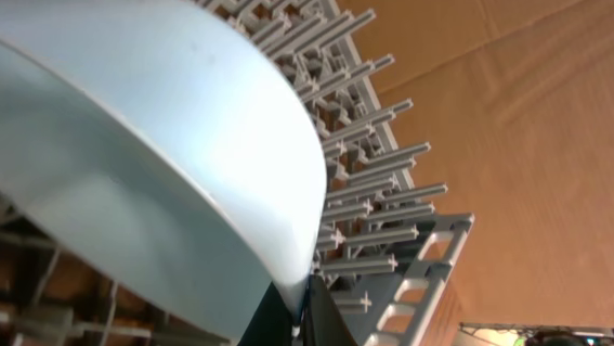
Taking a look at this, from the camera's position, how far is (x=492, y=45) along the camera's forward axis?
43.4 cm

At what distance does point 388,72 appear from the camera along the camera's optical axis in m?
0.509

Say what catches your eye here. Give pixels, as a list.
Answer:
- light blue bowl (131, 148)

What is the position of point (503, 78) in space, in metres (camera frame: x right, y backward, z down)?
(0.238, -0.440, -0.115)

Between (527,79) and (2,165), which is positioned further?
(527,79)

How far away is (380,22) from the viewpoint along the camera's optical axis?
492mm

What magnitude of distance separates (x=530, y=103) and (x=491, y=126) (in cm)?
4.9

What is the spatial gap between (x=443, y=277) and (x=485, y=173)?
0.201 metres

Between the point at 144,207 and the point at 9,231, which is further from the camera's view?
the point at 9,231

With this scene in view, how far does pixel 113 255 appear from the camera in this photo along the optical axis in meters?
0.148

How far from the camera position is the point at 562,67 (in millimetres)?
406

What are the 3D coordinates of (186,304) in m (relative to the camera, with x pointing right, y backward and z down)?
(-0.051, -0.146, 0.056)

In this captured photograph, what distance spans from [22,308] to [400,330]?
0.274m

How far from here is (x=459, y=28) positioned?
44.7 centimetres

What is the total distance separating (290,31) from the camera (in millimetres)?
362

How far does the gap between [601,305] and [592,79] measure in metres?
0.294

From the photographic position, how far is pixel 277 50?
35.7 cm

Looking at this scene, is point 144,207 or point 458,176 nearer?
point 144,207
